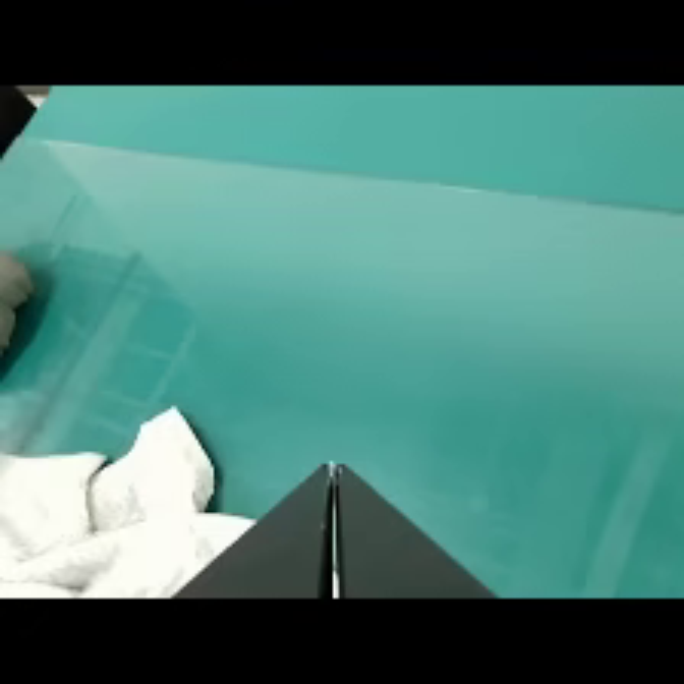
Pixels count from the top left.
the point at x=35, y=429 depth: 748 mm.
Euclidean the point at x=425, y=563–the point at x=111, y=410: 645 mm.
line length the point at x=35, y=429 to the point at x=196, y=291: 227 mm.
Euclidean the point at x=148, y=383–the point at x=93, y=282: 176 mm.
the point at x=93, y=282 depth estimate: 820 mm.
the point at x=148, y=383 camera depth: 721 mm.
